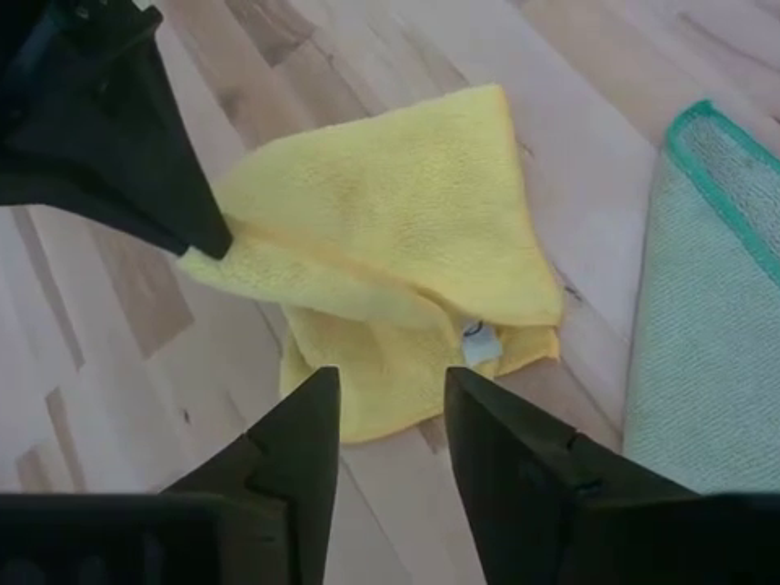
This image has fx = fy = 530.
Suppose a check flags an error unless the white tag at [481, 346] sits right of the gripper from the camera's view. Would the check pass?
Answer: Yes
From the camera's view, does the teal-stitched hem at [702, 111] add to the count of things on the gripper's left side?
Answer: No
Were the white tag at [481, 346] swapped with the teal-stitched hem, would the white tag at [481, 346] move toward the left side of the frame?
Answer: No
